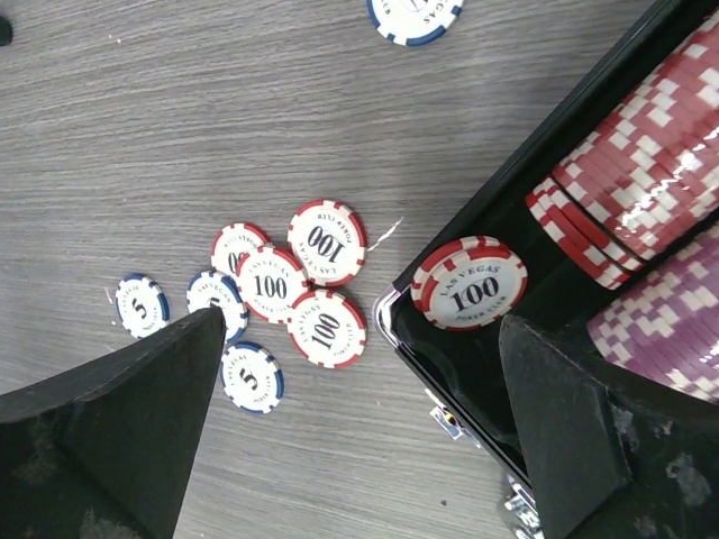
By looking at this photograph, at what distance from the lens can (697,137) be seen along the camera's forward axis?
119 mm

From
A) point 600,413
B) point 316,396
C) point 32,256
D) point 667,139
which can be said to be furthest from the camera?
point 32,256

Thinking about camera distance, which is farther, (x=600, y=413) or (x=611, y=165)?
(x=611, y=165)

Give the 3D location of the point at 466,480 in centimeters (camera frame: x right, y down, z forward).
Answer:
(4.9, 9.6, 22.0)

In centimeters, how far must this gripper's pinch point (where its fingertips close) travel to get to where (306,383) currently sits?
11.0

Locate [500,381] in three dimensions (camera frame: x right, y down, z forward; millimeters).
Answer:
(52, 41, 178)

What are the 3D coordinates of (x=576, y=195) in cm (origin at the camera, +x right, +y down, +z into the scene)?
(6.1, -2.1, 13.6)

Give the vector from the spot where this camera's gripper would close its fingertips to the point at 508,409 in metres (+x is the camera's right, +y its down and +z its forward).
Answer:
(0.054, 0.033, 0.023)

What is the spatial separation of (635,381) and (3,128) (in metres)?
0.369

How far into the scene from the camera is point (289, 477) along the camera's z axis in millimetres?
266

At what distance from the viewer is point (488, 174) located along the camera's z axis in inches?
7.45

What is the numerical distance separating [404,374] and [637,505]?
15.1 cm

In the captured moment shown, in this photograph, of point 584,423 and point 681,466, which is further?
point 584,423

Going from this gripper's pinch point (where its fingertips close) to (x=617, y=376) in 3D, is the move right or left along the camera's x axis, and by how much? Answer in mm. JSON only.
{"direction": "right", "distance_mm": 51}

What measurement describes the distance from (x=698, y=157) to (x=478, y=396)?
3.84 inches

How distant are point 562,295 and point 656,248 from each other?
42mm

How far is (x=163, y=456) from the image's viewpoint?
110 millimetres

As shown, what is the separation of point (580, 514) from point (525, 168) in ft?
0.328

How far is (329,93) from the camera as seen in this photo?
0.210 meters

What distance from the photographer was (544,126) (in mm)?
146

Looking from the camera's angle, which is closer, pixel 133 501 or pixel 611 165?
pixel 133 501

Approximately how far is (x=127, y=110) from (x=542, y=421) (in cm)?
25.4

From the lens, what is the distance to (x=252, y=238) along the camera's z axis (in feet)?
0.786

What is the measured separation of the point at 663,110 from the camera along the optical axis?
0.405 feet

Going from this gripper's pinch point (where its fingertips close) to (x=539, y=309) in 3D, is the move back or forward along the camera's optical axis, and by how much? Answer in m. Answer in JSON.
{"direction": "forward", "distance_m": 0.029}

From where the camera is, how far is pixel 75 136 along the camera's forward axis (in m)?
0.282

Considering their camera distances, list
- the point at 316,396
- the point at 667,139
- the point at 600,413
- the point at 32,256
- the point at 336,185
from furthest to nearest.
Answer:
the point at 32,256 > the point at 316,396 > the point at 336,185 > the point at 667,139 > the point at 600,413
